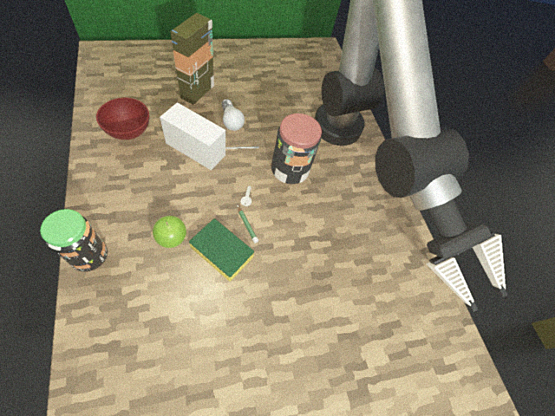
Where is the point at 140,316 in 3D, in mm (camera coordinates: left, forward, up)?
(234, 574, -186)

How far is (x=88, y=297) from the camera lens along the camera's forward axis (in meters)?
0.578

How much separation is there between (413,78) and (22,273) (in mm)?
1587

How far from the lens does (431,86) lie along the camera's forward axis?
0.520 meters

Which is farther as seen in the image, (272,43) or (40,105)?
(40,105)

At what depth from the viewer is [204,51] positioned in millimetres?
761

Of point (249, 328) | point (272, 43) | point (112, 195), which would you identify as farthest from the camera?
point (272, 43)

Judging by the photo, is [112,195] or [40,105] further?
[40,105]

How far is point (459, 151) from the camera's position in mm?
513

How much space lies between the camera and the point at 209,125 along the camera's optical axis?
0.701 m

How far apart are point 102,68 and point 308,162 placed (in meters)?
0.599

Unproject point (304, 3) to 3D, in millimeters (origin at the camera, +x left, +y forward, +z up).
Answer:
(-82, 1004, 611)

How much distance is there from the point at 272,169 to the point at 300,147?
120 mm

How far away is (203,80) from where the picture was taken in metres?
0.818

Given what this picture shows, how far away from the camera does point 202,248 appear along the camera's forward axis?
621 millimetres

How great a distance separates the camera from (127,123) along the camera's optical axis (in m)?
0.774

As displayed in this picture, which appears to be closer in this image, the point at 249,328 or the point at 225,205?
the point at 249,328

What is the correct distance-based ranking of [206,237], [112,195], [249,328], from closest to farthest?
1. [249,328]
2. [206,237]
3. [112,195]

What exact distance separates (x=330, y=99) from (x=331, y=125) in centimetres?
7.6

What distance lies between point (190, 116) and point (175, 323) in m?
0.413

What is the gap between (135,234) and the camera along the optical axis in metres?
0.646

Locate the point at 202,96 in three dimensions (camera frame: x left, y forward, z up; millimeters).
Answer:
(191, 853, 284)

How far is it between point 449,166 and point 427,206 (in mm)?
69
